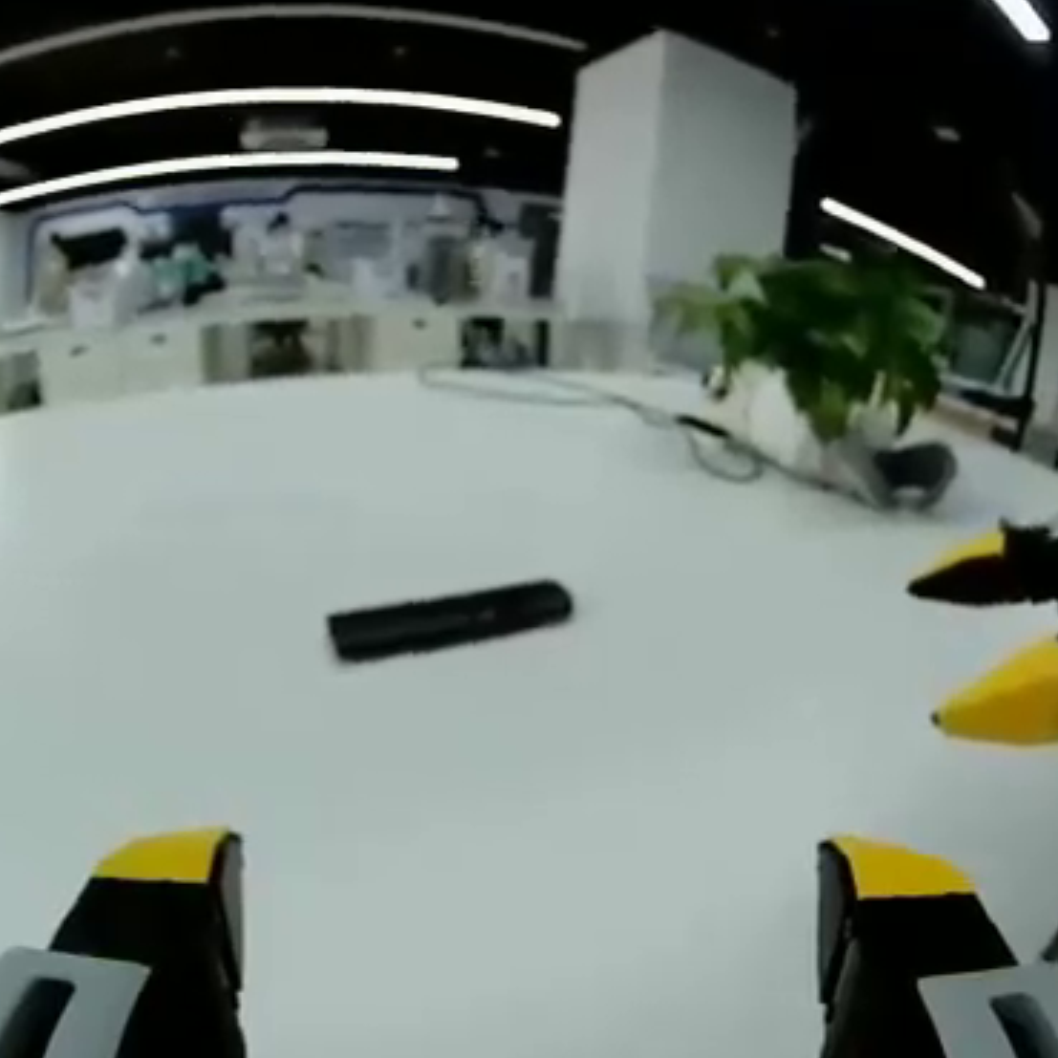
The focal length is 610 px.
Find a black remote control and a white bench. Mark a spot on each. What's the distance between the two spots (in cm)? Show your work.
Black remote control: at (448, 623), depth ~ 35.0 cm
White bench: at (18, 658), depth ~ 26.4 cm
Offset across the image ~ 26.4 cm
Depth offset = 35.0 - 26.4 = 8.6 cm
Distance = sqrt(offset across the image**2 + depth offset**2) = sqrt(26.4**2 + 8.6**2) = 27.8 cm
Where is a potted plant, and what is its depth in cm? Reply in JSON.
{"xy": [827, 339], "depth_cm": 61.7}
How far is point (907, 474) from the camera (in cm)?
66.5
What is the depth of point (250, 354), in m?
2.867
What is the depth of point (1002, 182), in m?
2.402
